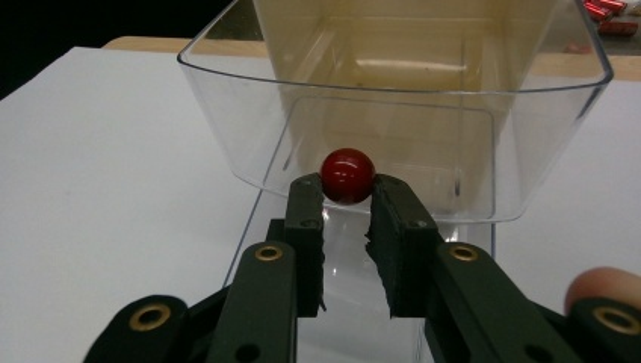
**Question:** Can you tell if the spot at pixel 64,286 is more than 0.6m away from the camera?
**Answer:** no

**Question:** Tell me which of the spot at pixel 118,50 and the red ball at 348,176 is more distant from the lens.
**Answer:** the spot at pixel 118,50

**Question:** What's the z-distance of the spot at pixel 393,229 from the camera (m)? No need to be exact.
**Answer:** roughly 0.08m

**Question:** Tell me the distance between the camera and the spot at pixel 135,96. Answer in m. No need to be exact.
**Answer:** roughly 0.42m

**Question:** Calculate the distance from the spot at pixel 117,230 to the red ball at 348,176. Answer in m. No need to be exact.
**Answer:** roughly 0.26m

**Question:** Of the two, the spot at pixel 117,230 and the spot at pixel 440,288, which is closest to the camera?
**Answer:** the spot at pixel 440,288

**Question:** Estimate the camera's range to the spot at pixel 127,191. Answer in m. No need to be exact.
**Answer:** roughly 0.31m

